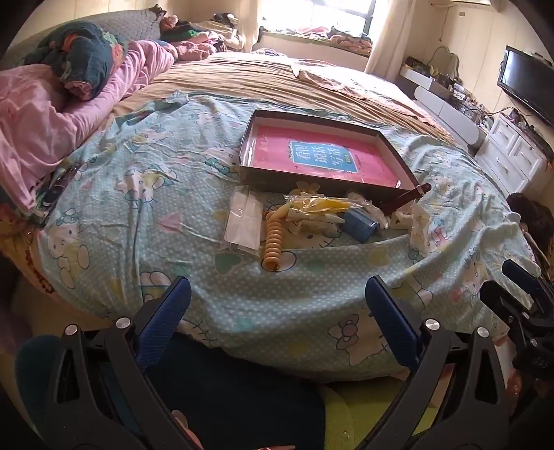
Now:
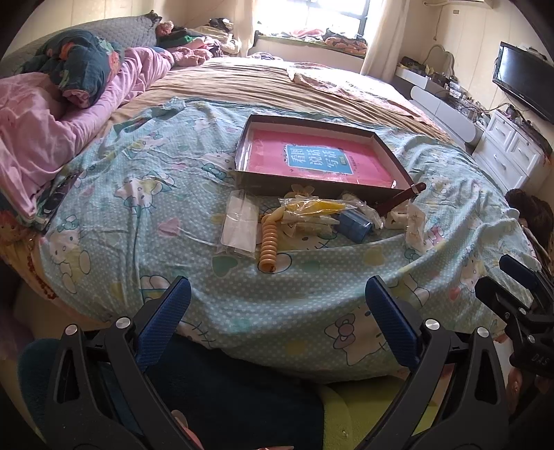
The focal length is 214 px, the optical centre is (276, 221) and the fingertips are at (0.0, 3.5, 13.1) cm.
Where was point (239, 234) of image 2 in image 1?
[243, 231]
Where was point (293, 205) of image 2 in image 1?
[298, 202]
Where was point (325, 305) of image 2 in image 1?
[330, 305]
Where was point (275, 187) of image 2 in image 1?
[280, 183]
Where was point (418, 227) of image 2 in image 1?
[423, 228]
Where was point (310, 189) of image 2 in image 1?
[315, 186]
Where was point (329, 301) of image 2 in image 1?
[334, 301]
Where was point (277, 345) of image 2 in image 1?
[280, 346]
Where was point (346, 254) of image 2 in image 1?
[351, 253]
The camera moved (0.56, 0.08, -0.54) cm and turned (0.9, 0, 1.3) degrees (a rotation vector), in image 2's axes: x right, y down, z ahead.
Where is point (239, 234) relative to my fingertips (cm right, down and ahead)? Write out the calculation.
In image 1: (243, 231)
Lens distortion: small
Corrected for the turn = (243, 231) rotated by (-0.9, 0, -1.3) degrees = (243, 235)
Disparity in x = 243 - 239 = 4 px, too small to triangulate
Depth by eye: about 23.4 cm
Right of the camera = (x - centre x) * depth / focal length = (239 - 276) * 23.4 / 214 = -4.0 cm
Down from the camera = (y - centre y) * depth / focal length = (234 - 221) * 23.4 / 214 = 1.4 cm
Offset = (right, down, depth) - fingertips = (-4.0, 1.4, 23.4) - (0.0, 3.5, 13.1) = (-4.0, -2.1, 10.3) cm
Would the fingertips close on that exact spot? no
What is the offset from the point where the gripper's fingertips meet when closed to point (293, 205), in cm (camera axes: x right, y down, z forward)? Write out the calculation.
In image 1: (298, 202)
Lens distortion: small
Corrected for the turn = (298, 202) rotated by (-0.9, 0, -1.3) degrees = (298, 205)
Disparity in x = 298 - 293 = 5 px, too small to triangulate
Depth by eye: about 24.3 cm
Right of the camera = (x - centre x) * depth / focal length = (293 - 276) * 24.3 / 214 = 1.9 cm
Down from the camera = (y - centre y) * depth / focal length = (205 - 221) * 24.3 / 214 = -1.8 cm
Offset = (right, down, depth) - fingertips = (1.9, -1.8, 24.3) - (0.0, 3.5, 13.1) = (1.9, -5.3, 11.2) cm
Would the fingertips close on that exact spot? no
